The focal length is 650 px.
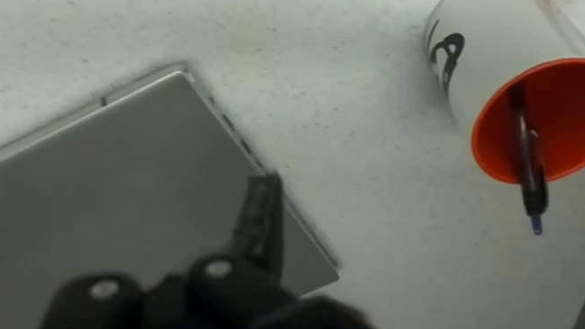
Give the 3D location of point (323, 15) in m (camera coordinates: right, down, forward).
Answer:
(0.018, -0.089, 0.386)

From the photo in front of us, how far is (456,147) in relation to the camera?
1.533 ft

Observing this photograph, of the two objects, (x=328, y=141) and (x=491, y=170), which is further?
(x=328, y=141)

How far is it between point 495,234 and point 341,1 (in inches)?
10.27

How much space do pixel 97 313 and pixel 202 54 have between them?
305 millimetres

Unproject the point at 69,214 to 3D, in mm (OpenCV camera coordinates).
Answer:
(-149, 33, 450)

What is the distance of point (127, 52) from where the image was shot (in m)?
0.390

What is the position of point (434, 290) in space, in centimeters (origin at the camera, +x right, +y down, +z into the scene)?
(12.6, 11.1, 58.1)

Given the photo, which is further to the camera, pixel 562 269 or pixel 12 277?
pixel 562 269

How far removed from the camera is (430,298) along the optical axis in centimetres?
58.9

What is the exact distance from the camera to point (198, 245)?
18.98 inches

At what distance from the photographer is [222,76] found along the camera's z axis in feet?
1.341

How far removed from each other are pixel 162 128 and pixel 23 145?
8.6 centimetres

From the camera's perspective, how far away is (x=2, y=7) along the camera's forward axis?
364 mm

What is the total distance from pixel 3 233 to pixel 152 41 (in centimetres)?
17.7

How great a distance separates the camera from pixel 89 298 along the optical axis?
0.109 m

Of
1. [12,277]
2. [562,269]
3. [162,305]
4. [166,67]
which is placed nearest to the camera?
[162,305]

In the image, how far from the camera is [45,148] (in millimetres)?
411

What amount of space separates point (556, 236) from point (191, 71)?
13.45 inches

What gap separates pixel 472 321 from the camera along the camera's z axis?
2.035ft

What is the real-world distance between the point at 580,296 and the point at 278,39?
0.409 metres

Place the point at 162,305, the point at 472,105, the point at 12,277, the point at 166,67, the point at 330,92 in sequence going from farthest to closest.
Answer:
the point at 12,277, the point at 330,92, the point at 166,67, the point at 472,105, the point at 162,305
